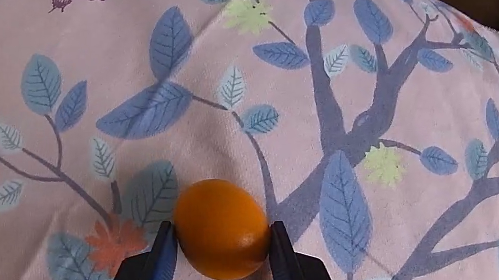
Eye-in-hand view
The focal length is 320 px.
- gripper aperture needed for the small orange in cm? Format: JSON
- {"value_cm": 3.3}
- please estimate depth for the small orange
I need it in cm. Format: JSON
- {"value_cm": 10.6}
